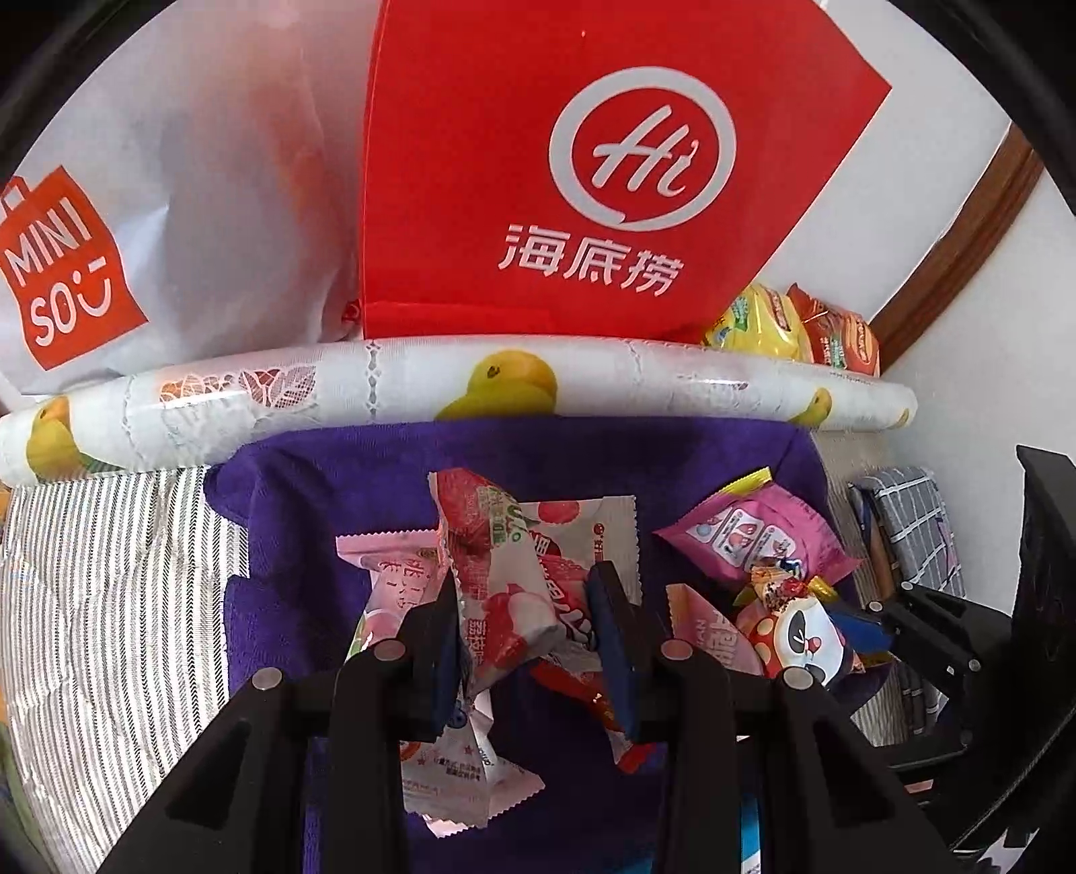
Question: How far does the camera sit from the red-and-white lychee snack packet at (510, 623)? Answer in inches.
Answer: 3.6 inches, roughly.

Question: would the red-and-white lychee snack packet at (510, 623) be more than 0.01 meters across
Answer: Yes.

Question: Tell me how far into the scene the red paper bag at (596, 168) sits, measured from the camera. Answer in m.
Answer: Roughly 0.136 meters from the viewpoint.

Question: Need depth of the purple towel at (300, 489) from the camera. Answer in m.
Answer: I'd say 0.154 meters.

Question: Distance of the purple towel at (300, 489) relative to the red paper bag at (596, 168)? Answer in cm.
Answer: Somewhere around 18.1 centimeters.

